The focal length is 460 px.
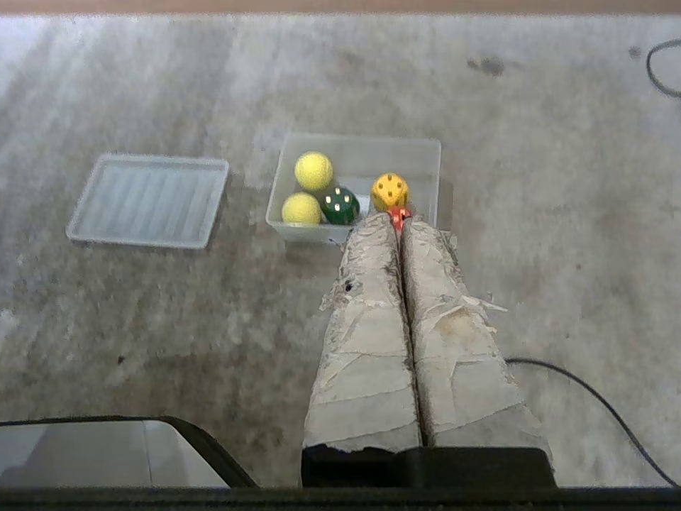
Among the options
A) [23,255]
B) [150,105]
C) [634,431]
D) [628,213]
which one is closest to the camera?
[634,431]

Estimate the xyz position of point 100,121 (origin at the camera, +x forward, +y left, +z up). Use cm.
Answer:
(95.0, 49.3, 27.6)

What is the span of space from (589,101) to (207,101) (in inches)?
29.30

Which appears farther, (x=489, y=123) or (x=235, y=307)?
(x=489, y=123)

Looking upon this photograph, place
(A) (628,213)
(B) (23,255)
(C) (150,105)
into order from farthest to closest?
(C) (150,105) → (B) (23,255) → (A) (628,213)

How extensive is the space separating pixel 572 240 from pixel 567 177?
0.122 metres

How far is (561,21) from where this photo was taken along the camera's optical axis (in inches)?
36.26

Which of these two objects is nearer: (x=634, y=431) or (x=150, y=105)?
(x=634, y=431)

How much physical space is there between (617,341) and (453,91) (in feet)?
1.749

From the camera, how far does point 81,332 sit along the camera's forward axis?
0.754 meters

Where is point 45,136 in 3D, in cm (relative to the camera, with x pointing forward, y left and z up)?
(95.1, 60.5, 24.4)

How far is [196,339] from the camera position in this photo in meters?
0.724

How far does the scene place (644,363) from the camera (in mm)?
630

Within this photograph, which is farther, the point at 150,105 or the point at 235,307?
the point at 150,105

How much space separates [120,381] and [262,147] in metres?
0.469

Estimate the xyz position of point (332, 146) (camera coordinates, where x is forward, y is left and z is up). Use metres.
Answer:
(0.780, 0.013, 0.186)

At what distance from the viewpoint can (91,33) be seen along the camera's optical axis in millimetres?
1079

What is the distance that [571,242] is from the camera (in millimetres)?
720

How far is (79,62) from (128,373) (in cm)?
74.0

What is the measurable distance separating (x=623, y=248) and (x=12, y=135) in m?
1.184

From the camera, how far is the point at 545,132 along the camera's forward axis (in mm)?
811

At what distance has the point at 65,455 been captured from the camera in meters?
0.428

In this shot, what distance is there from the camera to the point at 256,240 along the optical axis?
0.786 m
